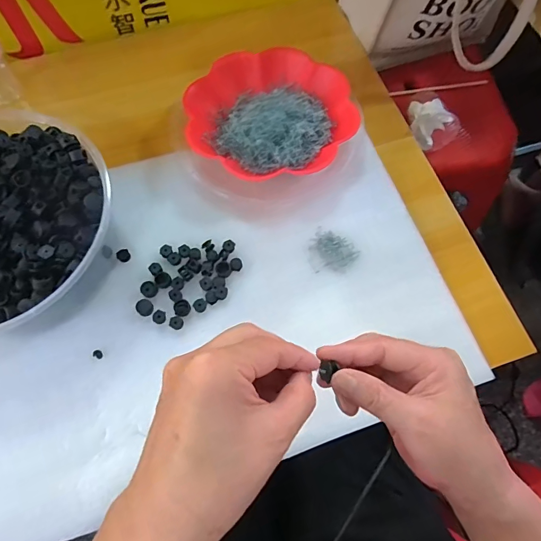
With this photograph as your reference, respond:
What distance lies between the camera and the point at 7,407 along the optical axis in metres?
0.411

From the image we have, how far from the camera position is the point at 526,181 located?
997 mm

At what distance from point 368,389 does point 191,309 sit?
0.796ft

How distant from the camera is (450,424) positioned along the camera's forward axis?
25.1cm

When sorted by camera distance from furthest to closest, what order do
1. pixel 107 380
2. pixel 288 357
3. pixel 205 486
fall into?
pixel 107 380
pixel 288 357
pixel 205 486

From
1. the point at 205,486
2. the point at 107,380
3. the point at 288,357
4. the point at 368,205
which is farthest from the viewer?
the point at 368,205

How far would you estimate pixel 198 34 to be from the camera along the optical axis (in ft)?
2.332

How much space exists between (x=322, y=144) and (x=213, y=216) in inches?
6.41

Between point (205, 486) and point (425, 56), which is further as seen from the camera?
point (425, 56)

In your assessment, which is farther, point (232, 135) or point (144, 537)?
point (232, 135)

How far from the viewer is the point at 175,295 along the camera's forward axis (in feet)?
1.473

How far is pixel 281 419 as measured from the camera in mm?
216

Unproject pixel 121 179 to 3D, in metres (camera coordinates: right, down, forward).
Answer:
(-0.194, -0.118, 0.518)

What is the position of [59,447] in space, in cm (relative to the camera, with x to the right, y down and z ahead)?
(-21.8, 18.2, 41.0)

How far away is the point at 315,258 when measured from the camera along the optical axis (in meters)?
0.471

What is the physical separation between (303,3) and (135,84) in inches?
13.02

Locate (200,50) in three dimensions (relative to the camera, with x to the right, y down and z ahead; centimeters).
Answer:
(-12.8, -40.3, 72.9)

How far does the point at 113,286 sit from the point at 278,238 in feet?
0.654

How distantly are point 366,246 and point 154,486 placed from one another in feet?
1.158

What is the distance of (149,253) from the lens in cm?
47.3

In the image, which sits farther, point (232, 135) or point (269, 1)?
point (269, 1)

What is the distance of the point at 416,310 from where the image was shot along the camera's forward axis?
0.449 metres

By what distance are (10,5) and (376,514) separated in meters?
0.779
